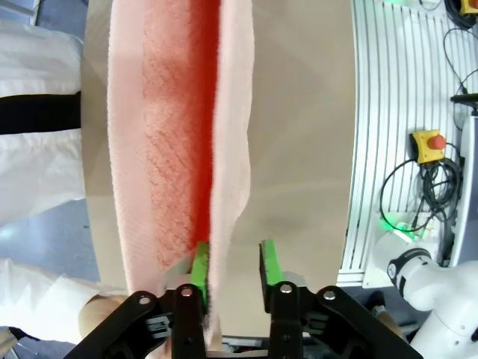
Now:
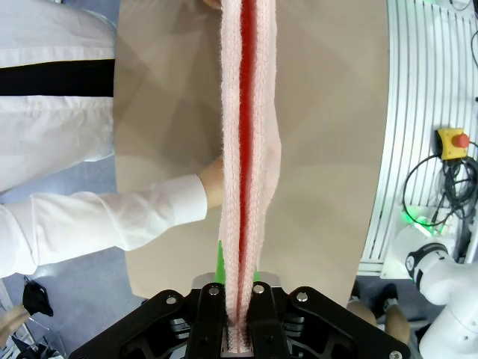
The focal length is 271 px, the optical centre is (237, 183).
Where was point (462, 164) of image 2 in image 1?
[440, 166]
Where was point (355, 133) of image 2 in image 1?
[324, 142]
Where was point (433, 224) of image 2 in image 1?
[413, 229]
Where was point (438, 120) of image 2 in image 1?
[413, 124]
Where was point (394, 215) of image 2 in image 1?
[372, 223]
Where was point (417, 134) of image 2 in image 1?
[391, 139]
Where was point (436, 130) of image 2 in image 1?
[411, 134]
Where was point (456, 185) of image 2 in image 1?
[435, 188]
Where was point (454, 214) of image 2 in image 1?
[435, 217]
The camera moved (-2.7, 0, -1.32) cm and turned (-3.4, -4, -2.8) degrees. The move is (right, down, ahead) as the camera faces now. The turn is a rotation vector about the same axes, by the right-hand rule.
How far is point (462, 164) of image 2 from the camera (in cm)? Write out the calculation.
Match in image 1: (440, 166)
Lens distortion: too large to triangulate
Estimated depth ~ 59.3 cm
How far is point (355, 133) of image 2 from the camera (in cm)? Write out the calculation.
Match in image 1: (324, 142)
Lens distortion: too large to triangulate
Estimated depth ~ 50.7 cm
